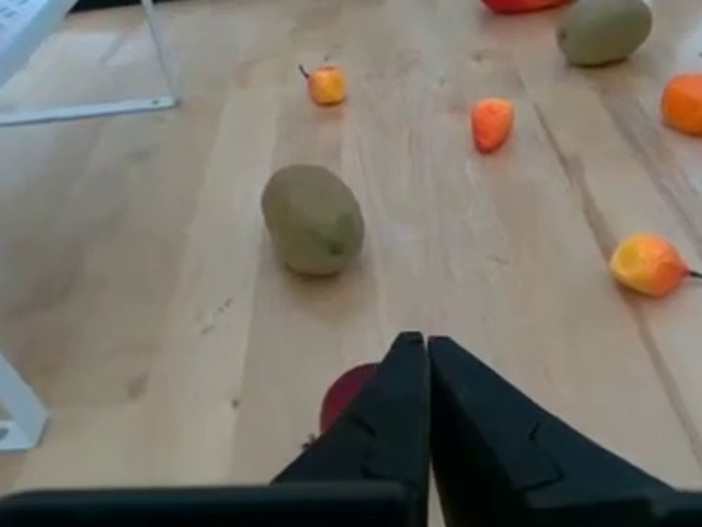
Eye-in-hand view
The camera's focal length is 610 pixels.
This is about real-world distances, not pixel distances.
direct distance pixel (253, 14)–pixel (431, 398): 61 cm.
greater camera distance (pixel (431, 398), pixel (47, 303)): Pixel (47, 303).
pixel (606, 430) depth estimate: 25 cm.
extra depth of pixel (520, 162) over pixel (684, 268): 10 cm.
